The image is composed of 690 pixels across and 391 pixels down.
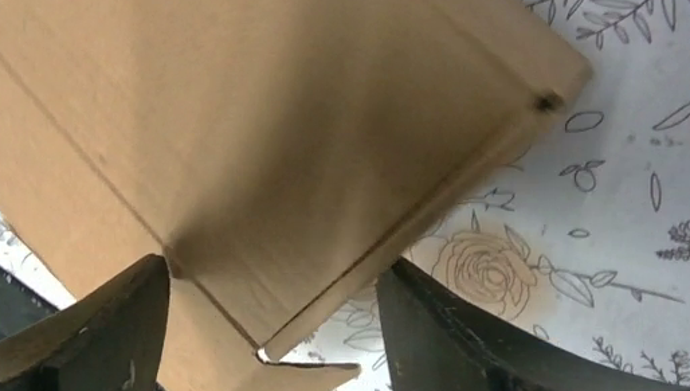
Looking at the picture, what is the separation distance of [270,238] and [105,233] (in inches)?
2.32

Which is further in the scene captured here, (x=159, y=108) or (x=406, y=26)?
(x=159, y=108)

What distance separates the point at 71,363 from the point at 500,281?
4.63 inches

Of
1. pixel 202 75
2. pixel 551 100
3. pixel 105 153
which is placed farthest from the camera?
pixel 105 153

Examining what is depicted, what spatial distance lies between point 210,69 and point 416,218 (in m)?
0.057

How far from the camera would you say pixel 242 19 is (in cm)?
12.2

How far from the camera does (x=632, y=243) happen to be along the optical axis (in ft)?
0.472

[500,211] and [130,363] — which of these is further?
[500,211]

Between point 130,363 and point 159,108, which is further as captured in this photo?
point 159,108

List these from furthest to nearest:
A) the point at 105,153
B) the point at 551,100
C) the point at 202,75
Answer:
1. the point at 105,153
2. the point at 202,75
3. the point at 551,100

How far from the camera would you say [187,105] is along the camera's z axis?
0.442 ft

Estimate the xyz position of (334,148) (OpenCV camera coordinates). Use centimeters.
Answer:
(-0.2, -1.0, 12.0)

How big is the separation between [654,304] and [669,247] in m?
0.014

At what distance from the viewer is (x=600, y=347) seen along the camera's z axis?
15.4 cm

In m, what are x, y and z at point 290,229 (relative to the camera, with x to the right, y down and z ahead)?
(-0.013, 0.008, 0.131)

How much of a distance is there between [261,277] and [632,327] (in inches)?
3.57

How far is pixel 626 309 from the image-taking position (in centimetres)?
14.8

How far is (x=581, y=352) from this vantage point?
0.157 meters

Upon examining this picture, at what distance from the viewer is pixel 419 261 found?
174 mm

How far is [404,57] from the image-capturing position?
11.0cm

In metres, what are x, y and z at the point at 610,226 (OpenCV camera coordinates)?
(0.062, 0.007, 0.145)

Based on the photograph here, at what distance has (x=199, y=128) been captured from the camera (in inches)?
5.31
